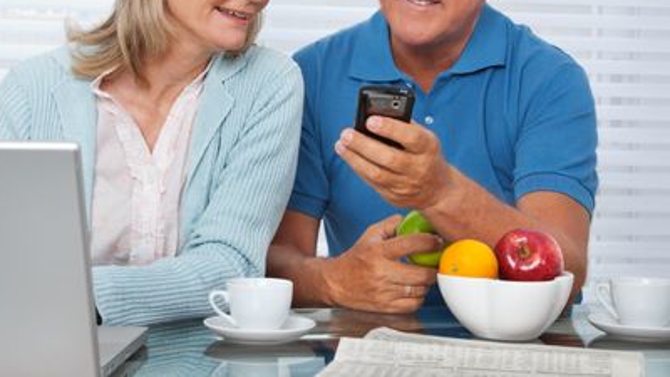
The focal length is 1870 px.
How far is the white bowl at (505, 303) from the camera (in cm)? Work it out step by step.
Endpoints: (437, 283), (573, 281)
True span ≈ 15.1 cm
Apparent span = √((573 − 437)² + (283 − 281)²) = 136 px
Depth = focal length × true span / apparent span = 1870 × 15.1 / 136 = 207.6 cm
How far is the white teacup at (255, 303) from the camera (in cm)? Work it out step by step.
Endpoints: (207, 300), (292, 300)
True span ≈ 9.2 cm
Apparent span = 292 − 207 = 85 px
Depth = focal length × true span / apparent span = 1870 × 9.2 / 85 = 202.4 cm
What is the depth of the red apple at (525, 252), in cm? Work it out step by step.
Endpoints: (494, 254), (562, 254)
True span ≈ 7.7 cm
Apparent span = 562 − 494 = 68 px
Depth = focal length × true span / apparent span = 1870 × 7.7 / 68 = 211.8 cm
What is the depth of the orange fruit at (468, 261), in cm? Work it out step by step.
Endpoints: (438, 262), (498, 265)
True span ≈ 6.9 cm
Apparent span = √((498 − 438)² + (265 − 262)²) = 60 px
Depth = focal length × true span / apparent span = 1870 × 6.9 / 60 = 215.1 cm
